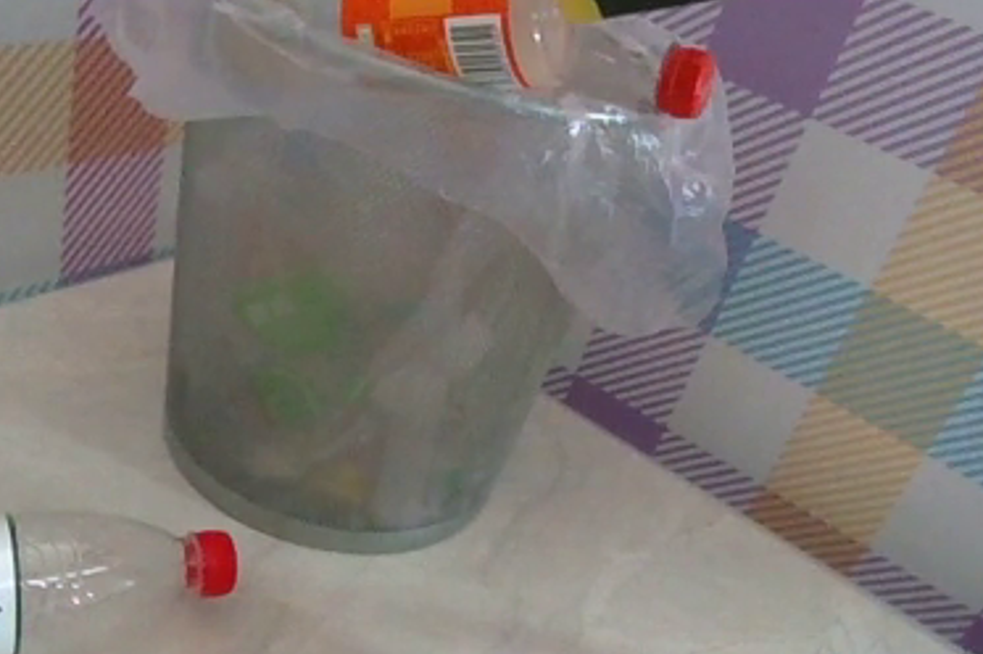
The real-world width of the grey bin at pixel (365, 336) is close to 207 millimetres.
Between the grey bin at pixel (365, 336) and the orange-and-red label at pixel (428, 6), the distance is 163 millimetres.
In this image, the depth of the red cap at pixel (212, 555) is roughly 496 millimetres.
